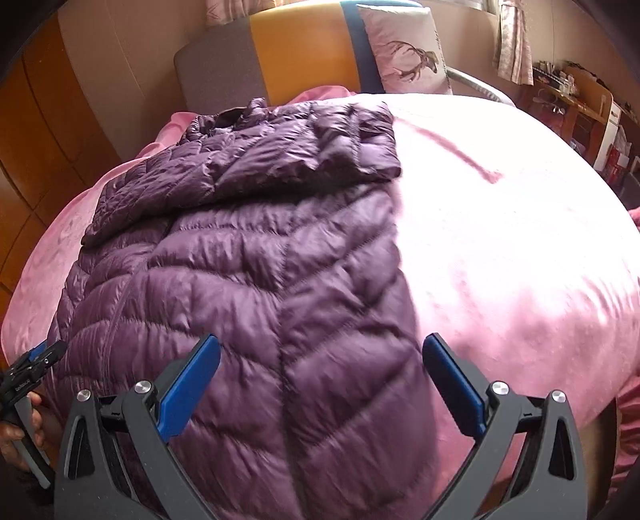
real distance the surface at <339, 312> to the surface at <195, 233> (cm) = 15.5
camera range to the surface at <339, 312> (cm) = 14.5
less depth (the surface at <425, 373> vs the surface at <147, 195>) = surface at <425, 373>
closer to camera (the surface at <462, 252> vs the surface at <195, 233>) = surface at <462, 252>
